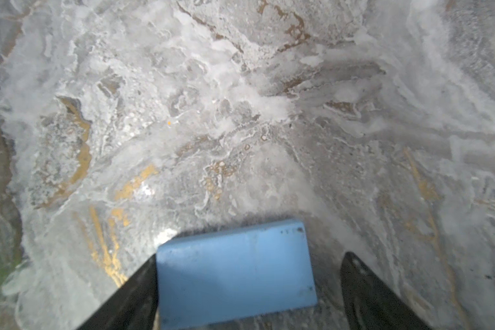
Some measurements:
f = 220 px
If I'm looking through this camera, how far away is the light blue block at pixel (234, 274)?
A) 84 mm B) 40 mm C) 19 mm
A)
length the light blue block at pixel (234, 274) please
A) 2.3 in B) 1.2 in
A)
